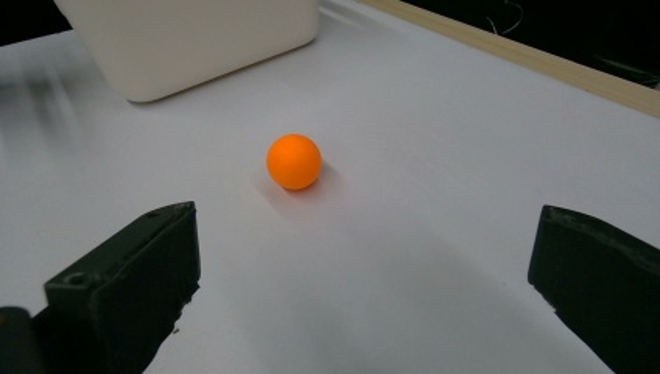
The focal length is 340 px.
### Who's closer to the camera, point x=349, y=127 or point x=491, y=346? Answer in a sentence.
Of point x=349, y=127 and point x=491, y=346, the one in front from the camera's view is point x=491, y=346.

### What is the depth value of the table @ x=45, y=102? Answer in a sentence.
Along the camera's viewing axis, the table @ x=45, y=102 is 365 millimeters out.

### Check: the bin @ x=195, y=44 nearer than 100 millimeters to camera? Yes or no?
No.

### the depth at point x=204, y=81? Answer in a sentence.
Point x=204, y=81 has a depth from the camera of 372 millimeters.

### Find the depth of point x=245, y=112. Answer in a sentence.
The scene depth at point x=245, y=112 is 329 millimeters.

